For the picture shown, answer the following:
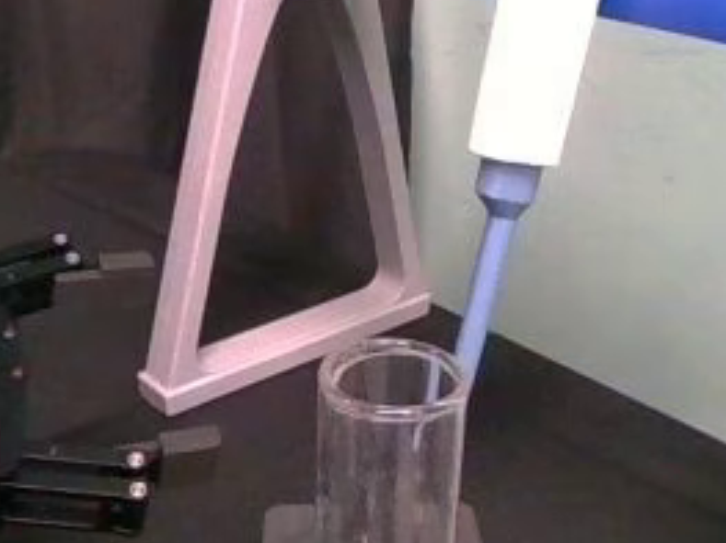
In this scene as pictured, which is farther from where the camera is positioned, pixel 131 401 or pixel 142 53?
pixel 142 53

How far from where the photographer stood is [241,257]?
0.64m

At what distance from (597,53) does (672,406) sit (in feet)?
0.93

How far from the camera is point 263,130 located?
0.89 metres

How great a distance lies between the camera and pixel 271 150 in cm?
90.5

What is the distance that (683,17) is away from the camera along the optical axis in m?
0.31

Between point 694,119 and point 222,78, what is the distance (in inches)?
17.32

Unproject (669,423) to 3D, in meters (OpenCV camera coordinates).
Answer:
(0.138, 0.068, 0.509)

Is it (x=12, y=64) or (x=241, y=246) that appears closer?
(x=241, y=246)

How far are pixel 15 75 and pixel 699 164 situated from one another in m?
0.49

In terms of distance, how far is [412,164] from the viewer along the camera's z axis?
977 mm

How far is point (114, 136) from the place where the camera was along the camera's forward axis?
2.669 feet

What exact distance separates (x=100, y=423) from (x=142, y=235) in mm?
204

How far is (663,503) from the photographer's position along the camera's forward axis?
1.506 ft

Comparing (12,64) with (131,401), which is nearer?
(131,401)

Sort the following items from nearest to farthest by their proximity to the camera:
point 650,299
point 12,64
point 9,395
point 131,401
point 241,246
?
point 9,395 → point 131,401 → point 241,246 → point 12,64 → point 650,299

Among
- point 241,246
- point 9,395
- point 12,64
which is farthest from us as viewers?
point 12,64

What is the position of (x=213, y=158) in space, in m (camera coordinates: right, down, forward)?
(-0.064, -0.049, 0.460)

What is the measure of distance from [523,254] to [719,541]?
50.6cm

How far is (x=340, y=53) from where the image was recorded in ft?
1.66

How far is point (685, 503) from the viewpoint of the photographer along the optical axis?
1.509 ft

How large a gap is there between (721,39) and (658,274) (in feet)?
1.83

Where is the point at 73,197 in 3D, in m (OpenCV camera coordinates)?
(-0.194, -0.050, 0.714)
